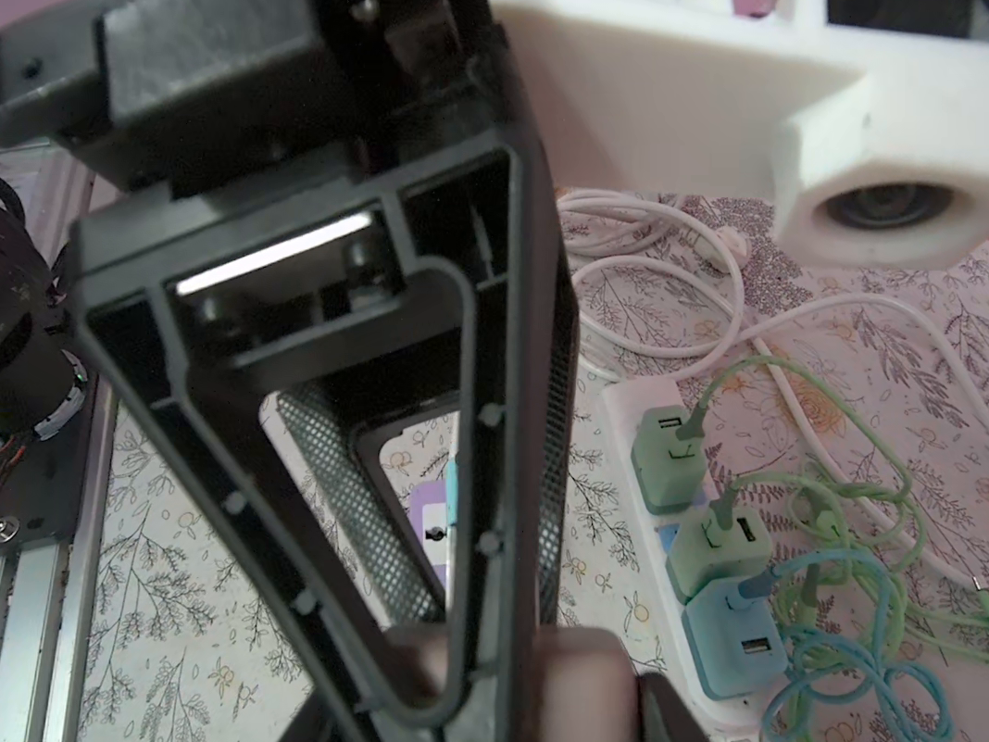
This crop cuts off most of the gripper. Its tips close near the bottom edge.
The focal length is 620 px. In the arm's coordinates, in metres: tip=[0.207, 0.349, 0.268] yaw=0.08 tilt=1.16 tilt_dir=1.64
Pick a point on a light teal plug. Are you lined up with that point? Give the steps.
Light teal plug: pixel (665, 454)
Going straight down, the gripper lands at: (495, 720)
Error right in the picture ≈ 0.094 m
Error up in the picture ≈ 0.156 m
Picture right, in the arm's axes = (cos(yaw), sin(yaw)) = (cos(0.08), sin(0.08)) = (0.997, 0.080)
Picture up, in the arm's axes = (-sin(yaw), cos(yaw)) = (-0.080, 0.997)
Move = error right · picture right + error up · picture up = 0.094 · (0.997, 0.080) + 0.156 · (-0.080, 0.997) = (0.081, 0.163) m
New position = tip + move = (0.207, 0.349) + (0.081, 0.163) = (0.288, 0.512) m
Distance to move = √(0.081² + 0.163²) = 0.182 m
Lined up (within 0.02 m)? 0.182 ≥ 0.02, so no
